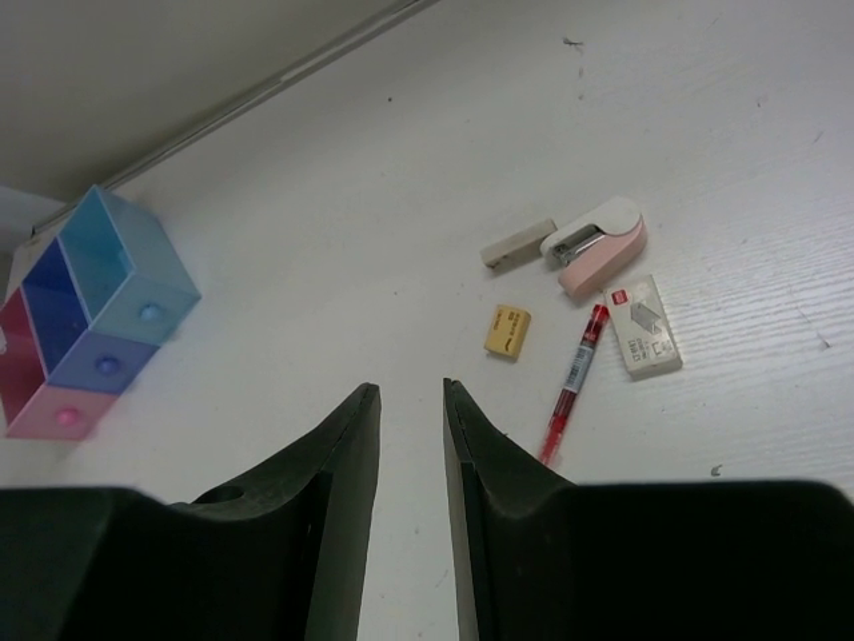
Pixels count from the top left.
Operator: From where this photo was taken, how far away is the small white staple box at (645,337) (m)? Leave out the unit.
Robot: 0.310
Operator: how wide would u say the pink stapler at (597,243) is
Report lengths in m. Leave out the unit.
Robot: 0.056
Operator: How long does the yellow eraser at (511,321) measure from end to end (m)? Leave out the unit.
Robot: 0.033
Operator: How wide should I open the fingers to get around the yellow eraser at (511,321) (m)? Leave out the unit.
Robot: 0.024
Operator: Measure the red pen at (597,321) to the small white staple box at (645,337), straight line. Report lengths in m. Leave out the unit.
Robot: 0.034
